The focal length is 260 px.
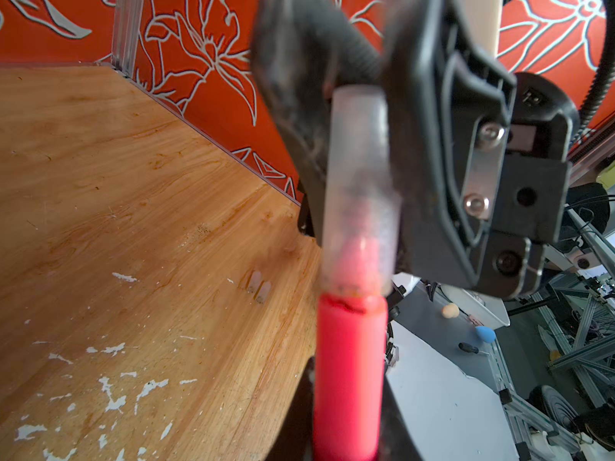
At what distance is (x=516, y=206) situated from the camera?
85mm

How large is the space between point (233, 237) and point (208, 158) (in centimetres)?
22.0

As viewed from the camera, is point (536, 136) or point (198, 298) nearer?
point (536, 136)

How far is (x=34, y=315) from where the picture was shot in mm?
318

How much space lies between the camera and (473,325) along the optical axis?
74.3cm

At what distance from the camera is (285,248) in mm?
566

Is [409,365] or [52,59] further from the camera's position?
[52,59]

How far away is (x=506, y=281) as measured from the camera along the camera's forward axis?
7.8cm

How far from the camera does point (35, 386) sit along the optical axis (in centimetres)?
28.6

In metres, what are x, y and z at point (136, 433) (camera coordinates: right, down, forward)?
(-0.173, 0.194, 0.294)

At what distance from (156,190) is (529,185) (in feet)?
1.791

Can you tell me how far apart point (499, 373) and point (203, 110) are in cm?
104.6

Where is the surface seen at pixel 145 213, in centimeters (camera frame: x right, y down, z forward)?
(-26.3, -2.8, 46.1)

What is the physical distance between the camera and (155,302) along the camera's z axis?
0.380 metres

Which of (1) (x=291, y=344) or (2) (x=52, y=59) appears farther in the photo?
(2) (x=52, y=59)

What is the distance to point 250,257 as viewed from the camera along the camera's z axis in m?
0.506

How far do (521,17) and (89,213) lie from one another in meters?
0.799
